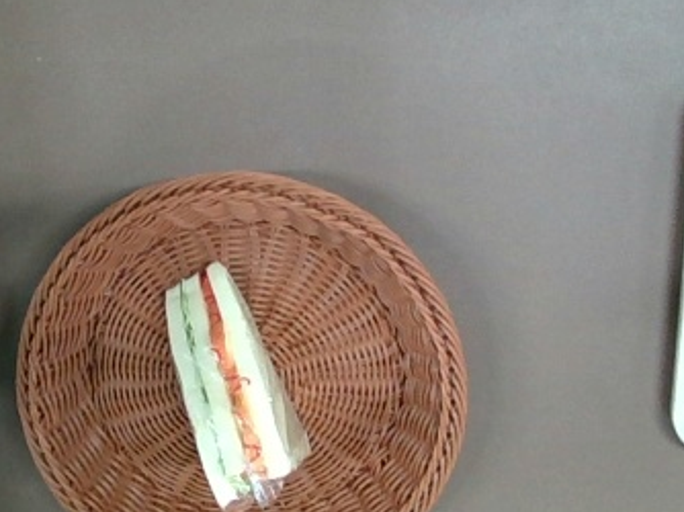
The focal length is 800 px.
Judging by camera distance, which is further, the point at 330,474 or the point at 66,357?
the point at 330,474

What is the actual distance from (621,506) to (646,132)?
0.269 m

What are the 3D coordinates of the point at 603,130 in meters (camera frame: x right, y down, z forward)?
(0.168, -0.082, 0.530)

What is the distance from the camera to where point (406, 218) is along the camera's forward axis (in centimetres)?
54.1

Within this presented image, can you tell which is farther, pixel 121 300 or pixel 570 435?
pixel 570 435

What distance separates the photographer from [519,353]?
564 millimetres

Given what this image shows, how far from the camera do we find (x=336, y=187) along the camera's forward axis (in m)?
0.536

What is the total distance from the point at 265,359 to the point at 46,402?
15.6cm

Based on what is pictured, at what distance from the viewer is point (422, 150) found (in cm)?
53.1

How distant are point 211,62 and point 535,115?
21.4cm

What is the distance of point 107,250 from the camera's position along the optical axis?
1.655ft

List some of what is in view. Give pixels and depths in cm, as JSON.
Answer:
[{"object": "sandwich", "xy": [230, 381], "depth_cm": 47.2}, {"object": "round reddish-brown basket", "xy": [375, 377], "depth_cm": 55.1}]

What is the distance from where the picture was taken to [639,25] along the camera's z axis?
516 mm

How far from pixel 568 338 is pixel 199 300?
0.838 feet

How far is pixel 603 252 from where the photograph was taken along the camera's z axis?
0.549 metres

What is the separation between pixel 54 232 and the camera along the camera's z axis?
0.540m

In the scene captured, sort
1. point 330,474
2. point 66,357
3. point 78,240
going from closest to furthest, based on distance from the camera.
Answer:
point 78,240 < point 66,357 < point 330,474

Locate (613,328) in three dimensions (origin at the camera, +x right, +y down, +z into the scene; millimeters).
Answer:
(185, 50, 561)
